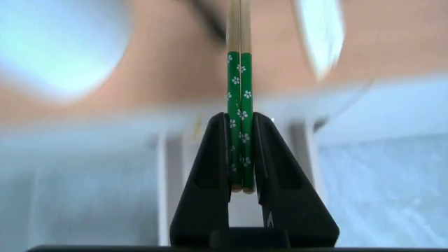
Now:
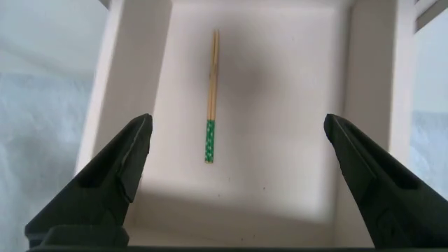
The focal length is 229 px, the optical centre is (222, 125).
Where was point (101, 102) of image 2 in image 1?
[168, 202]
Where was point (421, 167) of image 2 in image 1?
[375, 177]
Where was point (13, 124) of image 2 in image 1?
[53, 211]
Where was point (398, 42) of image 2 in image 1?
[313, 146]
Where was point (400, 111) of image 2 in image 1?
[321, 180]
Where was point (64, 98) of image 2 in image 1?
[93, 180]
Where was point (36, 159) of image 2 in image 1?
[78, 237]
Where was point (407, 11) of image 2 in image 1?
[312, 133]
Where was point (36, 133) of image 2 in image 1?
[73, 214]
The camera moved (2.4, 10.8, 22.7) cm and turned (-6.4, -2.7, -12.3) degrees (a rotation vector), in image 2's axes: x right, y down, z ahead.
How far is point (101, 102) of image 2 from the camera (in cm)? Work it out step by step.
Match in image 1: (168, 202)
Lens distortion: small
Corrected for the turn = (168, 202) rotated by (6.4, 2.7, 12.3) degrees = (169, 162)
Shift in x = 169 - 101 = 68 px
Pixels from centre = 169 - 222 = -53 px
Depth = (focal length * move right - pixels from centre * move ahead) / shift = (229 * 2.4 - (-53) * 22.7) / 68 = (549.6 - (-1203.1)) / 68 = 1752.7 / 68 = 25.8 cm
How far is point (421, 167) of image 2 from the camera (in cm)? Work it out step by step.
Match in image 1: (375, 177)
Lens distortion: small
Corrected for the turn = (375, 177) rotated by (6.4, 2.7, 12.3) degrees = (374, 184)
Shift in x = 374 - 421 = -47 px
Pixels from centre = 374 - 222 = 152 px
Depth = (focal length * move right - pixels from centre * move ahead) / shift = (229 * 2.4 - 152 * 22.7) / (-47) = (549.6 - 3450.4) / (-47) = -2900.8 / (-47) = 61.7 cm
